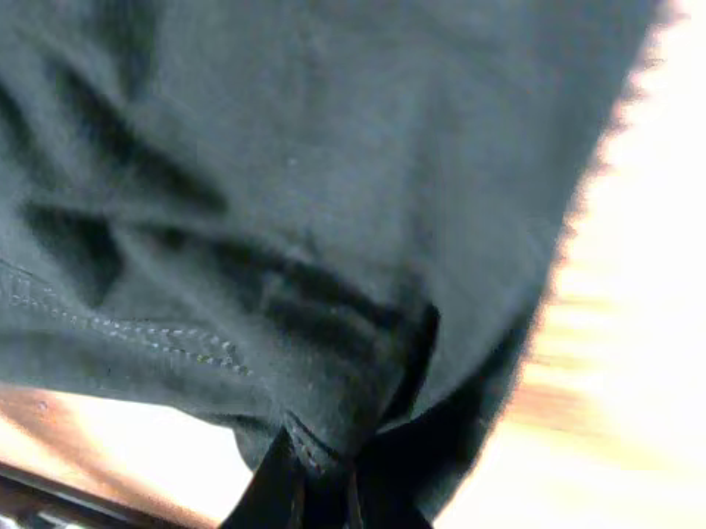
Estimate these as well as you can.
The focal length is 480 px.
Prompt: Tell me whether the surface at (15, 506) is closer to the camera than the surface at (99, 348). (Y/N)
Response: N

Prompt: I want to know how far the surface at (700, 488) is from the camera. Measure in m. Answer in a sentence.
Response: Relative to the camera, the surface at (700, 488) sits at a depth of 0.108 m.

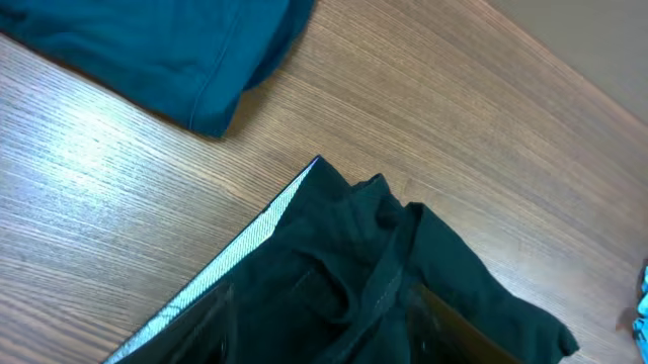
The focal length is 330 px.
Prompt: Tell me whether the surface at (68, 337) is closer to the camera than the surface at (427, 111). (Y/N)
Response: Y

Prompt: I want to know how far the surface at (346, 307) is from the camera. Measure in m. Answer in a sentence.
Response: Relative to the camera, the surface at (346, 307) sits at a depth of 0.286 m.

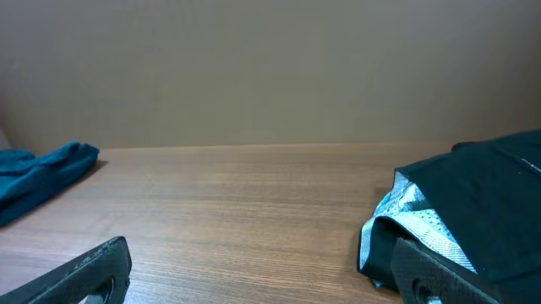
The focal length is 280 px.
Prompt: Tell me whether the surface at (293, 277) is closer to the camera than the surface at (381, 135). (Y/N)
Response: Y

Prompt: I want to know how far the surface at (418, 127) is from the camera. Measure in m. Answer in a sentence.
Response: Relative to the camera, the surface at (418, 127) sits at a depth of 0.564 m.

